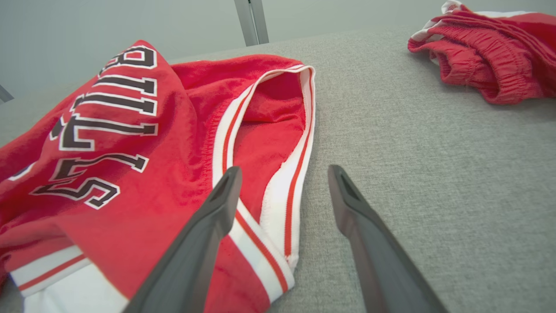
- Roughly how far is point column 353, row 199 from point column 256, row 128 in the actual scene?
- 4.5 in
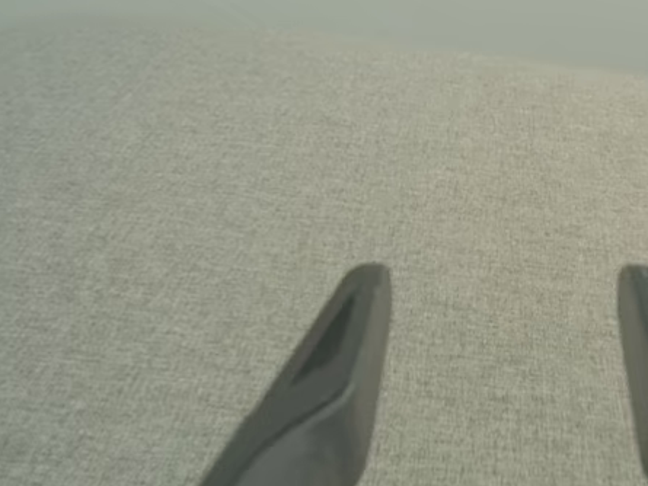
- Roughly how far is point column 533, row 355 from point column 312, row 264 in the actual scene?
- 3.3 in
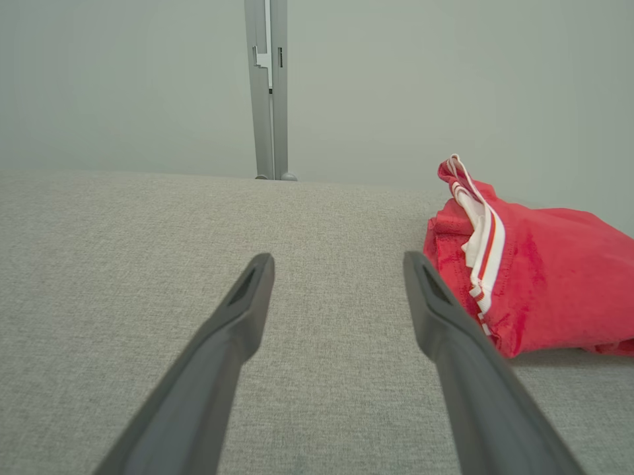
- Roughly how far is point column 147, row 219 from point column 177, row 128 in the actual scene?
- 16.2 in
